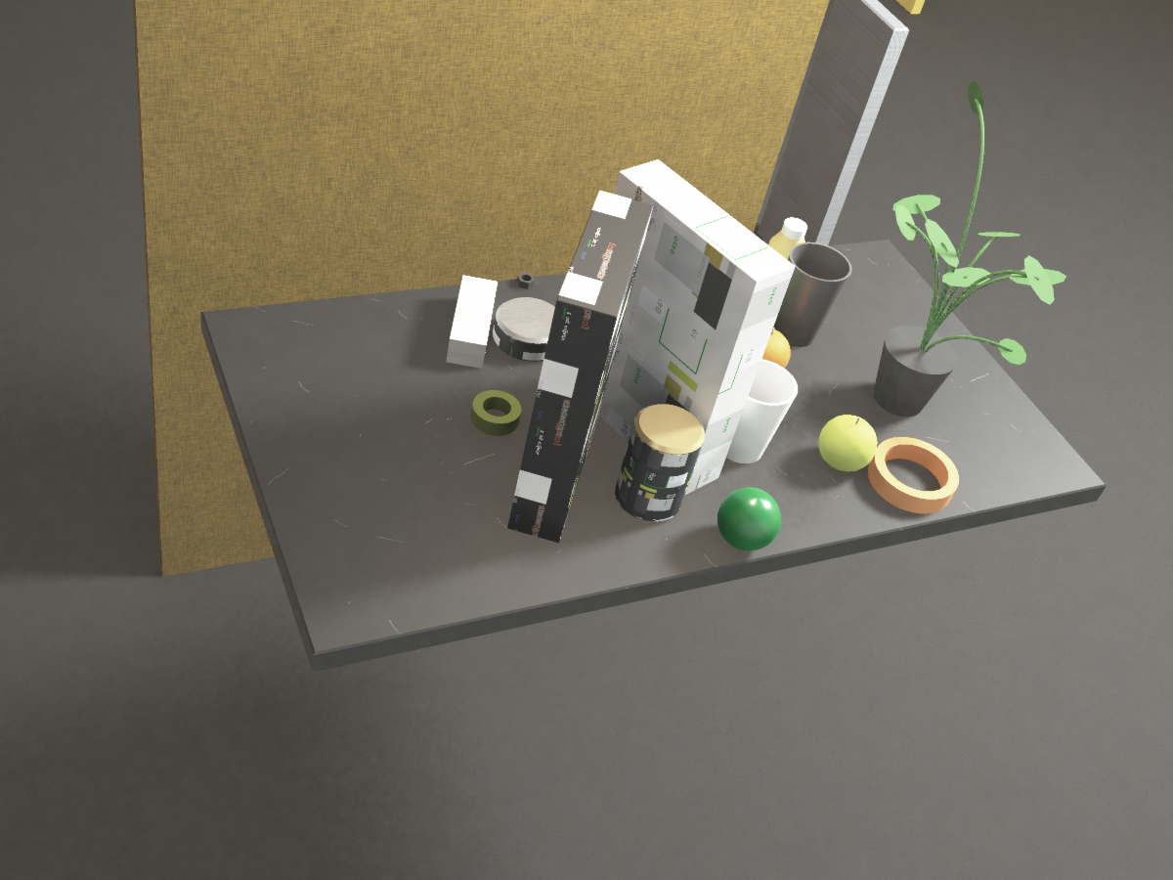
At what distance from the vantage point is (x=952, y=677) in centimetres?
245.4

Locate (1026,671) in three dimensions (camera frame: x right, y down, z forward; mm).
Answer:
(827, 434, 2498)

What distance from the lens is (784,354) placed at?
1600mm

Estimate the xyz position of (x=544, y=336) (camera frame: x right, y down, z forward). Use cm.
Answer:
(-4.9, -12.0, 155.4)

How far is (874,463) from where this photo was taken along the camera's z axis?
4.994 feet

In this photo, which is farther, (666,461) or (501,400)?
(501,400)

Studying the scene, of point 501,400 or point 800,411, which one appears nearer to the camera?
point 501,400

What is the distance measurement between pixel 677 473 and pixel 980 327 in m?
2.140

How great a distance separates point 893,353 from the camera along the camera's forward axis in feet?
5.181

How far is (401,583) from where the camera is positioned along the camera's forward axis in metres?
1.295

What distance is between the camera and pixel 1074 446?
301.8 centimetres

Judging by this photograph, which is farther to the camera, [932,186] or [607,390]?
[932,186]

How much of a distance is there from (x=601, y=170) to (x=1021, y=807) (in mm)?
1286

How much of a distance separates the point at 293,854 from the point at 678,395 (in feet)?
3.335

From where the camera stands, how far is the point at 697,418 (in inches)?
54.81

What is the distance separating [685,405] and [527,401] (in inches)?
8.27

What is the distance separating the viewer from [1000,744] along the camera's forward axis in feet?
7.746

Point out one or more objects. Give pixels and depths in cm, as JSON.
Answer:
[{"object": "ball", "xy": [749, 519], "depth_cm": 136.8}]
